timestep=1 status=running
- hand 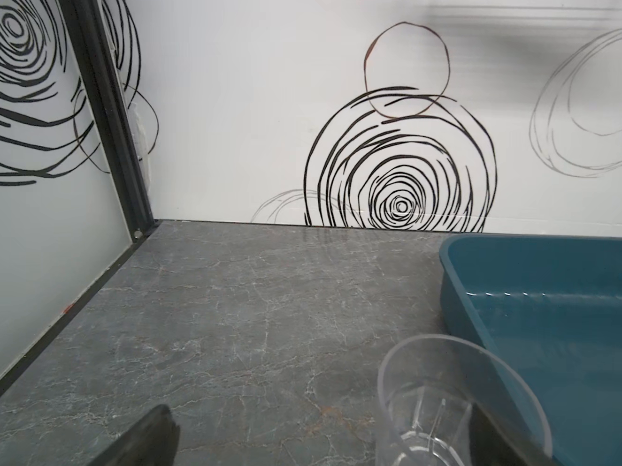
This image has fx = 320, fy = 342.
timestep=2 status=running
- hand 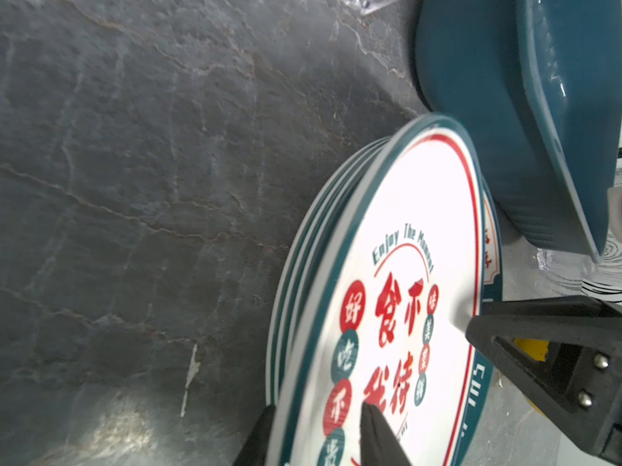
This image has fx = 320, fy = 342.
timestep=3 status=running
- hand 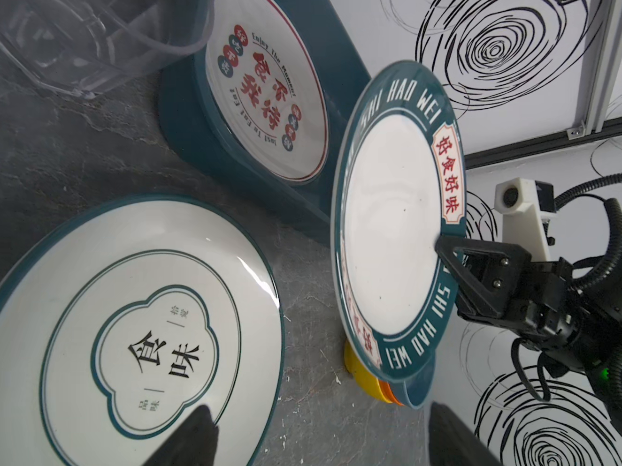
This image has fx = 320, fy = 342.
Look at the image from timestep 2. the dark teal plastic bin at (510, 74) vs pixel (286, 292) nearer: pixel (286, 292)
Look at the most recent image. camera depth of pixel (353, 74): 17.1 inches
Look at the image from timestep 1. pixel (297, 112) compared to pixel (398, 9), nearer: pixel (398, 9)
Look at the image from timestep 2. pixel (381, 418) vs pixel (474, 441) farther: pixel (474, 441)
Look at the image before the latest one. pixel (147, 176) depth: 4.4 inches
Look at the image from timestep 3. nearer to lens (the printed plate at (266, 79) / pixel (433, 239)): pixel (433, 239)
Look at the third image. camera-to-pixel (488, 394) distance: 27.2 inches
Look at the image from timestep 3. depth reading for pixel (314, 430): 14.0 inches
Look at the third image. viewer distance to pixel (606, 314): 11.0 inches
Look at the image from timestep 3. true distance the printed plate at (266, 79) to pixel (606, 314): 15.7 inches
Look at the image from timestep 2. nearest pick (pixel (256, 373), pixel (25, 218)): pixel (25, 218)
